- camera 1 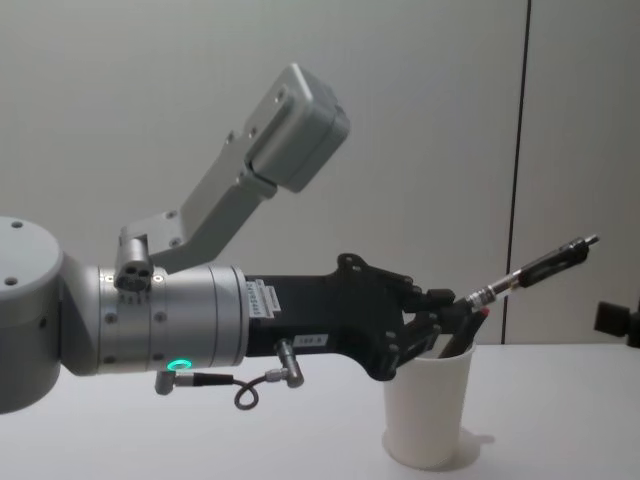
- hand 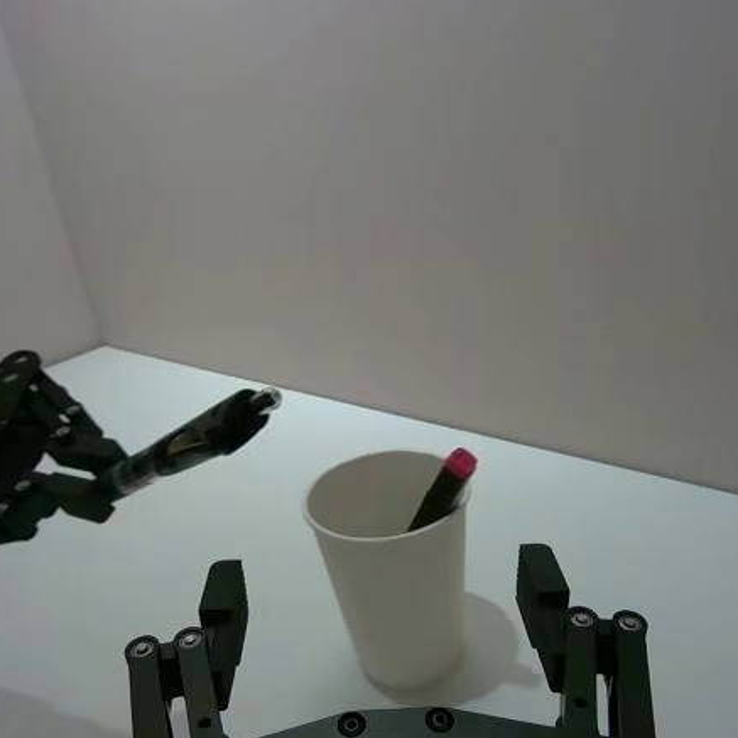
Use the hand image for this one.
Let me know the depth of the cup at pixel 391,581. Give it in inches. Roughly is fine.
13 inches
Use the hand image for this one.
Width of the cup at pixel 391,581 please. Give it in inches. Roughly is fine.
3 inches
